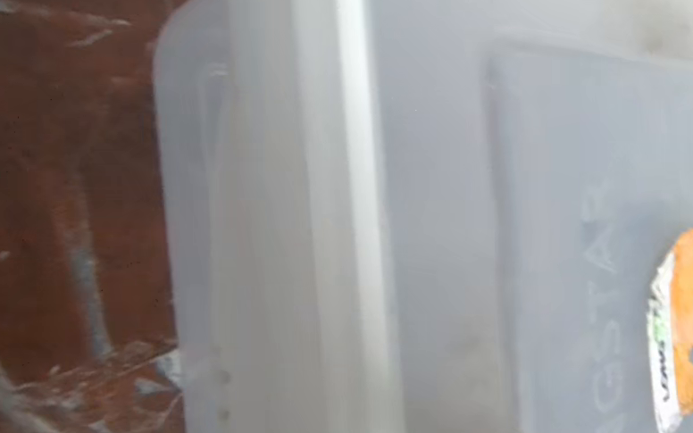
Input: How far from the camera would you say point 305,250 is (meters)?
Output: Roughly 0.079 m.
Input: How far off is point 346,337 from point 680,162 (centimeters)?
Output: It's about 11.5 cm.
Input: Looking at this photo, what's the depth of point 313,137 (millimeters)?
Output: Approximately 77 mm.
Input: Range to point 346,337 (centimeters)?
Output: It's roughly 7.8 cm from the lens.
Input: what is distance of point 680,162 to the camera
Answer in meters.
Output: Point 680,162 sits about 0.147 m away.
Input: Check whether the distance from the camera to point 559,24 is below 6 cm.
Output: No
